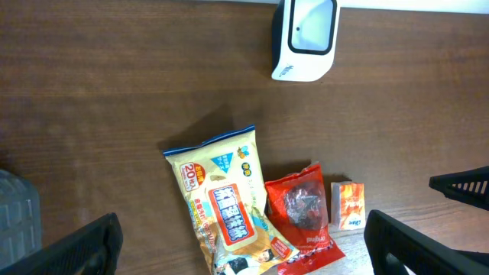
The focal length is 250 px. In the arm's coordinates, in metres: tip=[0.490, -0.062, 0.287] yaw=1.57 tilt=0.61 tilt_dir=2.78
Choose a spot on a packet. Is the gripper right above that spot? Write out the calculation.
Packet: at (245, 247)
Going straight down, the gripper lands at: (198, 182)
Offset right in the image ~ 0.065 m
Offset up in the image ~ -0.088 m
Image right, in the arm's axes = (cos(yaw), sin(yaw)) = (cos(1.57), sin(1.57)) = (0.001, 1.000)
Image up, in the arm's axes = (-sin(yaw), cos(yaw)) = (-1.000, 0.001)
Move = offset right * image right + offset up * image up = 0.065 * (0.001, 1.000) + (-0.088) * (-1.000, 0.001) = (0.088, 0.065) m
New position = tip + move = (0.490, -0.062) + (0.088, 0.065) = (0.578, 0.003) m
Length of the move = sqrt(0.088**2 + 0.065**2) = 0.109 m
Lined up (within 0.02 m)? 0.109 >= 0.02, so no
